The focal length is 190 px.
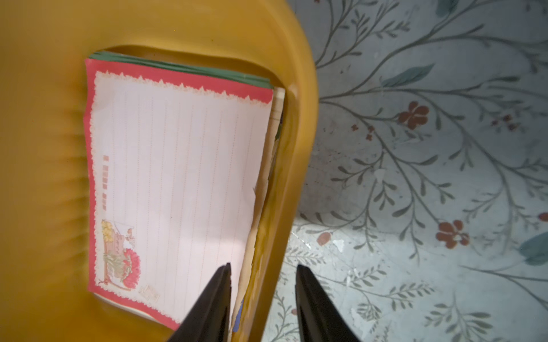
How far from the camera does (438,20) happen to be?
0.363 ft

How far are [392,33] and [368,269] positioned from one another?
143 millimetres

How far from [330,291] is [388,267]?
1.73 inches

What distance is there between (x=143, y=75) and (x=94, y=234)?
0.122m

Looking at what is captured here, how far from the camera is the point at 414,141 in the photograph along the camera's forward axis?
0.121 meters

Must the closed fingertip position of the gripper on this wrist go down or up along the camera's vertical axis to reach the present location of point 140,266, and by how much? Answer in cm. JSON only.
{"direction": "down", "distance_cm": 1.9}

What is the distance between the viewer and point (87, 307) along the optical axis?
0.543 ft

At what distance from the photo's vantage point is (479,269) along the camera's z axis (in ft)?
0.407

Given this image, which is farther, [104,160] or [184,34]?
[104,160]

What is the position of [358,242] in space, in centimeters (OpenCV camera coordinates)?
(6.5, 4.8, 13.4)

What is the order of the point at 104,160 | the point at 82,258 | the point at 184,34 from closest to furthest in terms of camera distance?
the point at 184,34 → the point at 104,160 → the point at 82,258

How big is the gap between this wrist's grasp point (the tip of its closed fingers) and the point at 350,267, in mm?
75

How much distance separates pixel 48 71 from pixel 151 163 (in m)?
0.071

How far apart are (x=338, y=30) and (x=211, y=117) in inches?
3.68

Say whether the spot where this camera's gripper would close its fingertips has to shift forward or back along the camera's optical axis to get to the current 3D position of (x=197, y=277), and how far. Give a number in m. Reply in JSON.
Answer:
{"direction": "forward", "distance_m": 0.043}

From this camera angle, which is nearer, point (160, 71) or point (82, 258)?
point (160, 71)

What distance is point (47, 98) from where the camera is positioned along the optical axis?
11.4cm

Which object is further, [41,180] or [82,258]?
[82,258]

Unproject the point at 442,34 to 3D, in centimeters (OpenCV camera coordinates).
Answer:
(10.2, -7.2, 11.1)

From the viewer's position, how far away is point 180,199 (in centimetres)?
13.0

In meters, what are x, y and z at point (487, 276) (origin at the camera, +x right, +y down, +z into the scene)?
(0.143, 0.065, 0.124)

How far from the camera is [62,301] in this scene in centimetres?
15.3

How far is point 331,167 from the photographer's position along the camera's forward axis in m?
0.131

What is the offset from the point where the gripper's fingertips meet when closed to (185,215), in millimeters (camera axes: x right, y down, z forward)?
(-56, -20, 36)

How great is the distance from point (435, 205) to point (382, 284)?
61 millimetres

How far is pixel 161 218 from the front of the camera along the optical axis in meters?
0.135

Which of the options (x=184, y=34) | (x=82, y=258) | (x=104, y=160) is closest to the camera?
(x=184, y=34)
